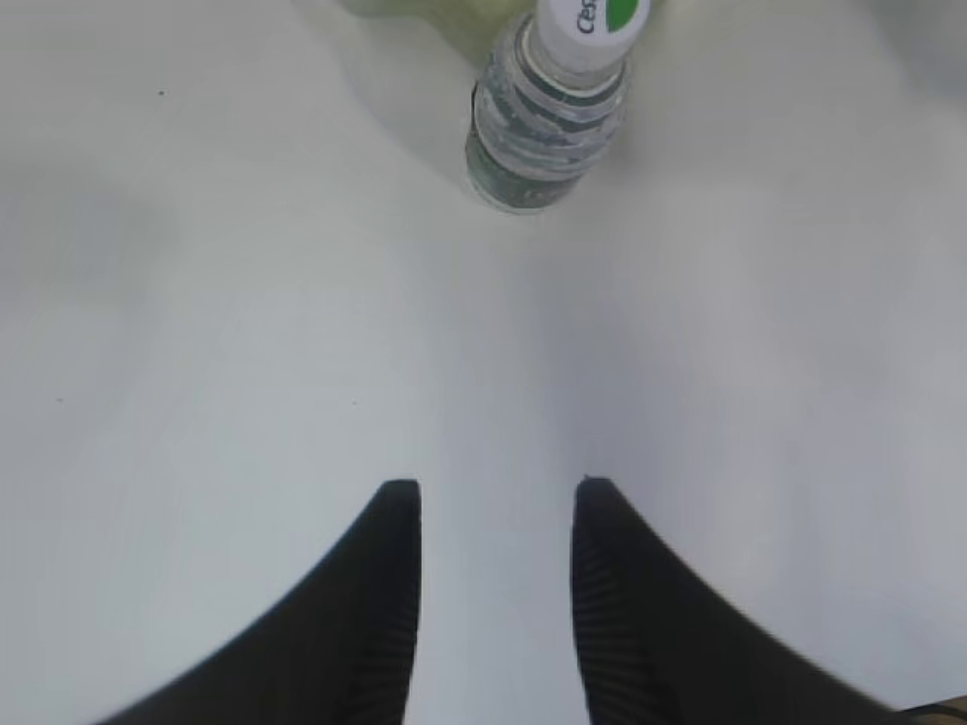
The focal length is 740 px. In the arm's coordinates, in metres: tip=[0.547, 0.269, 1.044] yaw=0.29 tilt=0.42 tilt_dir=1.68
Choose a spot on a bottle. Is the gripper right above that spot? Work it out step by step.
Bottle: at (547, 115)
Spot straight below the gripper: (450, 429)
Error right in the image ≈ 0.030 m
Error up in the image ≈ 0.121 m
Image right, in the arm's axes = (cos(yaw), sin(yaw)) = (cos(0.29), sin(0.29)) = (0.958, 0.286)
Image up, in the arm's axes = (-sin(yaw), cos(yaw)) = (-0.286, 0.958)
Move = error right × image right + error up × image up = 0.030 × (0.958, 0.286) + 0.121 × (-0.286, 0.958) = (-0.006, 0.124) m
New position = tip + move = (0.547, 0.269) + (-0.006, 0.124) = (0.541, 0.393) m
Distance to move = √((-0.006)² + 0.124²) = 0.124 m
Lined up (within 0.02 m)? 0.124 ≥ 0.02, so no
